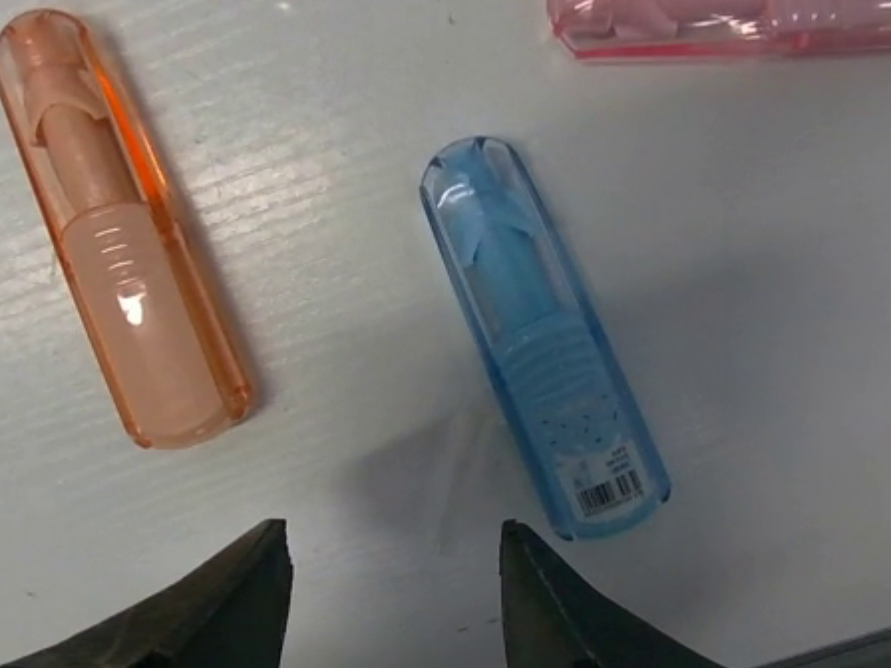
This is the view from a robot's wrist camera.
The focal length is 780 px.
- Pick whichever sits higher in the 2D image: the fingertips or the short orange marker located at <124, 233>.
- the short orange marker located at <124, 233>
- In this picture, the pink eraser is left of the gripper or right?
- right
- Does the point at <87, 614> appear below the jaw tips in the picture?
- yes
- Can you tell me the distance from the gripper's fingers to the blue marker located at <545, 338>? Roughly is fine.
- 5 centimetres
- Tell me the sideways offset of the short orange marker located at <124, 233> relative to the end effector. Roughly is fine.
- left: 5 centimetres
